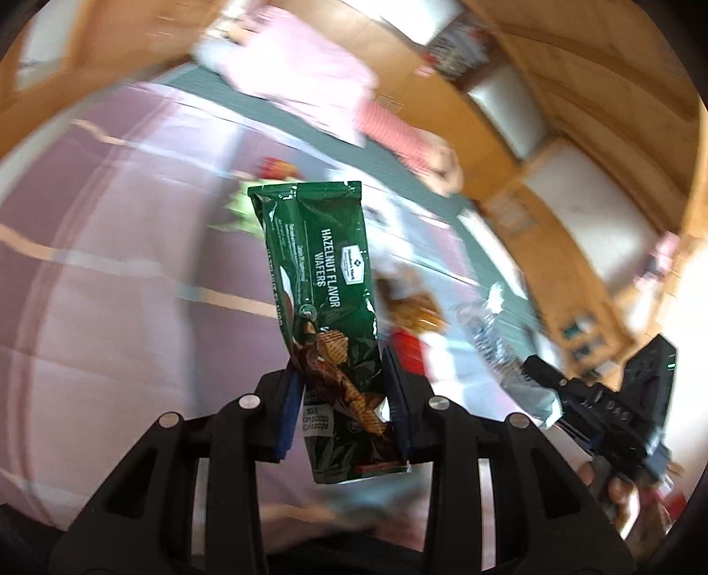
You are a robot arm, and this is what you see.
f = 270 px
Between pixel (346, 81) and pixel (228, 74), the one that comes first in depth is pixel (228, 74).
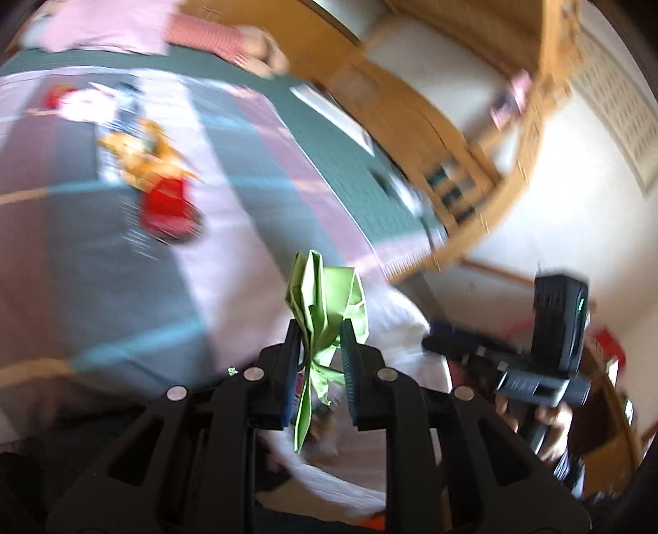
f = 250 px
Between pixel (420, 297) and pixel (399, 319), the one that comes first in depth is pixel (399, 319).
